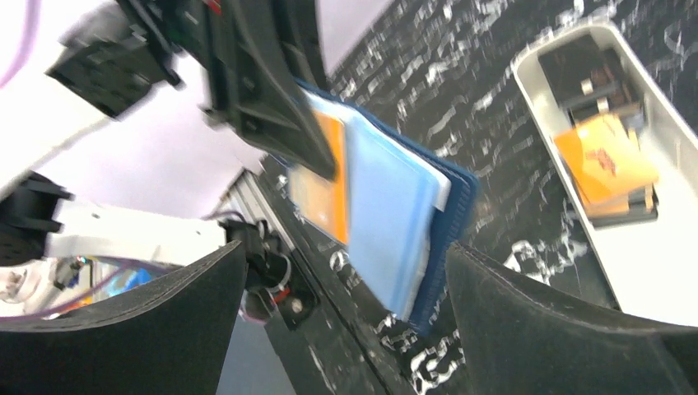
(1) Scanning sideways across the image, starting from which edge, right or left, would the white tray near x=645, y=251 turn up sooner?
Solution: Right
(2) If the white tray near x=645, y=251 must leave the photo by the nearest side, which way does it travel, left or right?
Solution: Right
